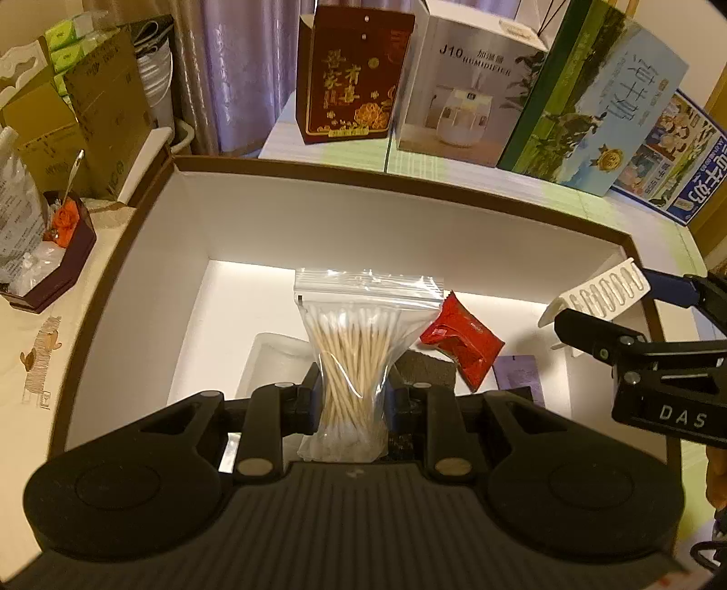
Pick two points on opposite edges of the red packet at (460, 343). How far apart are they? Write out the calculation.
Physical size ≈ 3.6 cm
Edge pixels: (448, 356), (481, 323)
Apparent size = √((481 - 448)² + (356 - 323)²) = 47 px
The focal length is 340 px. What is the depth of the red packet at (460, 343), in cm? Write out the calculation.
Distance = focal length × physical size / apparent size = 340 × 3.6 / 47 = 26.0 cm
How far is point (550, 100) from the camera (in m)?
0.300
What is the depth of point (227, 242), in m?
0.257
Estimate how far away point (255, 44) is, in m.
1.028
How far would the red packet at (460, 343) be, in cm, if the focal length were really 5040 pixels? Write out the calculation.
Distance = focal length × physical size / apparent size = 5040 × 3.6 / 47 = 386.0 cm
